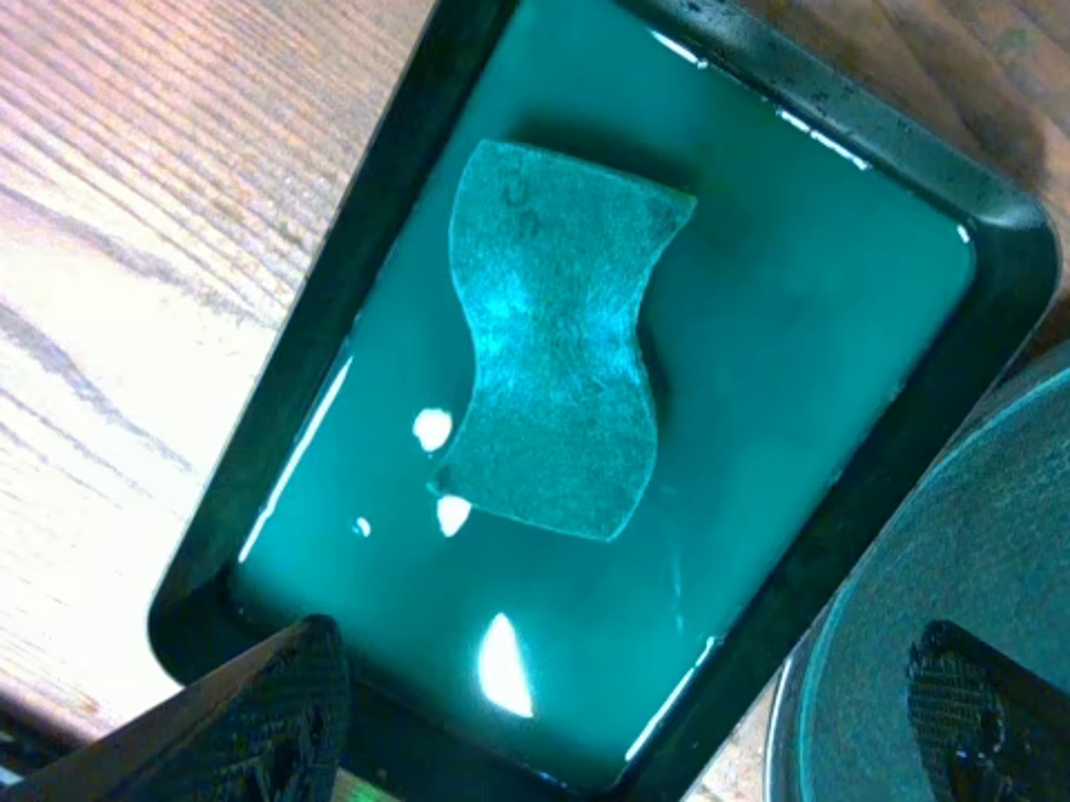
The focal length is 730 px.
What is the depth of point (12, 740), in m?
0.291
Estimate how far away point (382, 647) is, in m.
0.280
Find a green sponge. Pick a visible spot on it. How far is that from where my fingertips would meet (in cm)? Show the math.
Where the fingertips would meet: at (619, 658), depth ≈ 9.5 cm
Green sponge: at (565, 226), depth ≈ 21.2 cm
Forward = object depth - fingertip depth = 21.2 - 9.5 = 11.7 cm
Right of the fingertips ≈ -1.7 cm
Down from the fingertips ≈ -8.5 cm
Distance = √(forward² + right² + down²) = √(11.7² + (-1.7)² + (-8.5)²) = 14.6 cm
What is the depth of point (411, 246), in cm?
24.2
